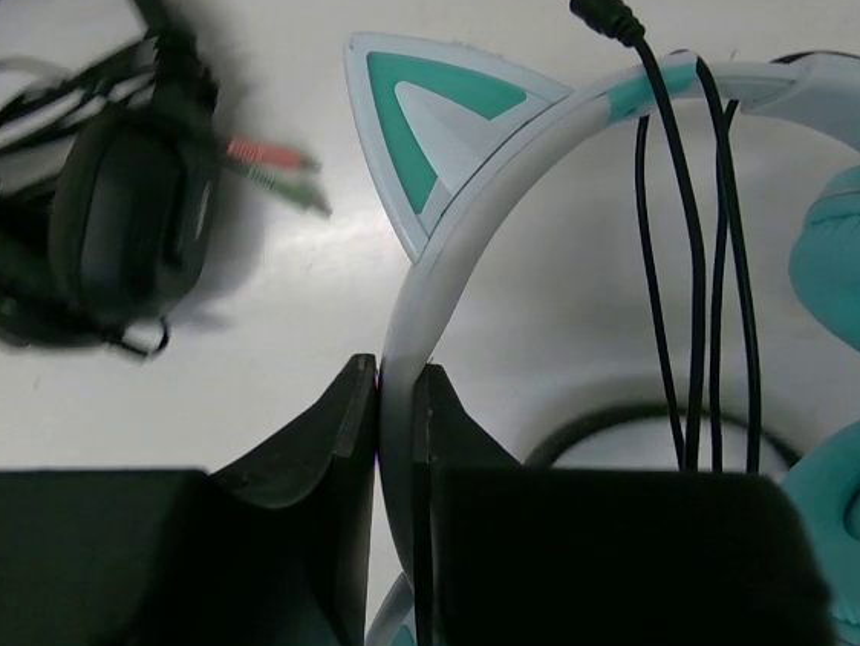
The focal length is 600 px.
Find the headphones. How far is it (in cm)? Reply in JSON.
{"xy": [77, 254], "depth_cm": 22.5}
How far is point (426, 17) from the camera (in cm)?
26.9
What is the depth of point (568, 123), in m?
0.13
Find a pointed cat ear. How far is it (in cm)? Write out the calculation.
Location: (438, 107)
Edges: (349, 44), (480, 164)
Apparent span = √((480 − 349)² + (164 − 44)²) = 178 px
Physical span ≈ 4.0 cm
Depth = focal length × physical span / apparent span = 600 × 4.0 / 178 = 13.5 cm
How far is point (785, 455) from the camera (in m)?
0.28
